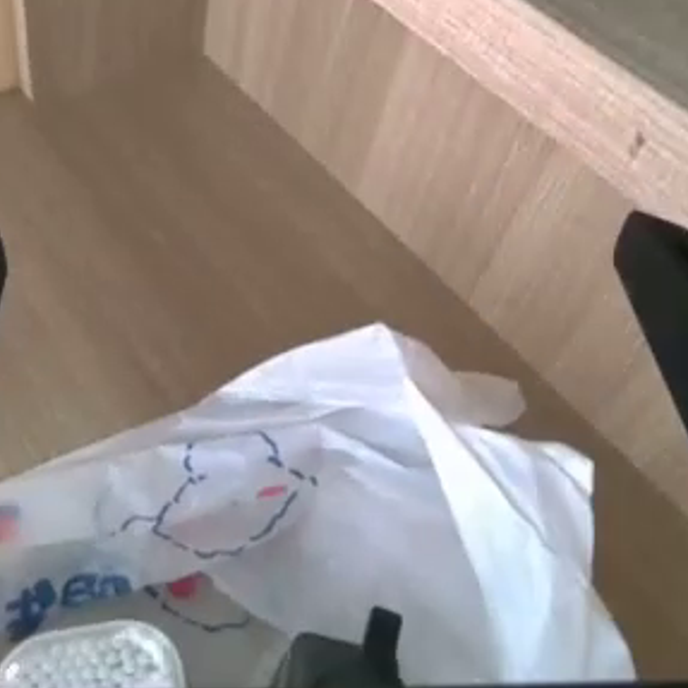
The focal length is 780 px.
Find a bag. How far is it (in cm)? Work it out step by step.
Position in the image: (322, 499)
Edge pixels: (275, 359), (278, 651)
Span in pixels = √((278 - 275)² + (651 - 359)²) = 292 px
True span ≈ 13.0 cm
Distance from the camera = focal length · true span / span in pixels = 780 · 13.0 / 292 = 34.7 cm
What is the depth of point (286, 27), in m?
0.522
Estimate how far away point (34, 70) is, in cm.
53.3
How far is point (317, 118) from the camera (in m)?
0.533
